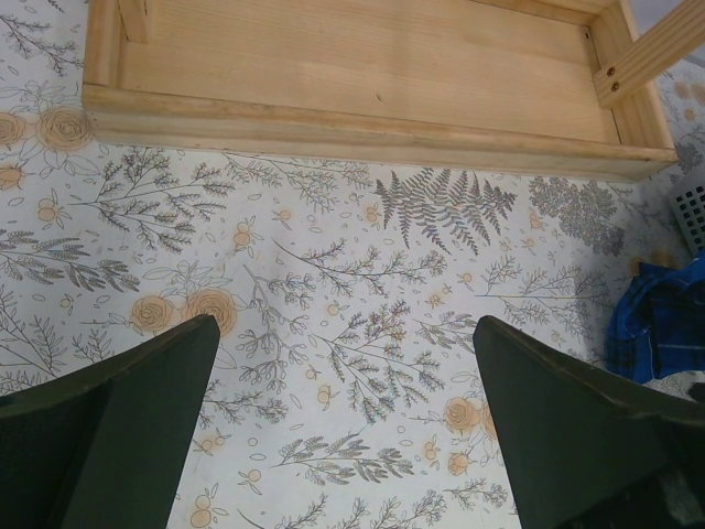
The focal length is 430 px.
What's the camera depth reading for point (533, 212)?
Options: 700 mm | 1094 mm | 448 mm | 1710 mm
448 mm
Please report the distance between the lens and point (260, 348).
Options: 606 mm | 327 mm
327 mm
Point (117, 362) — depth?
Options: 99 mm | 203 mm
99 mm
How far does point (278, 100) lie from the point of view of this shot?
Options: 670 mm | 2057 mm | 383 mm | 1174 mm
383 mm
Point (557, 487): less than 120 mm from camera?
Options: Yes | No
Yes
How far into the scene is point (28, 164), counting from the camera?
Options: 311 mm | 164 mm
311 mm
From this vantage point, how far off is point (231, 128)?
Options: 164 mm | 330 mm | 666 mm
330 mm
Roughly how far is point (260, 348) from point (533, 212) in the actual scene?
Options: 54 mm | 97 mm | 311 mm | 173 mm
311 mm
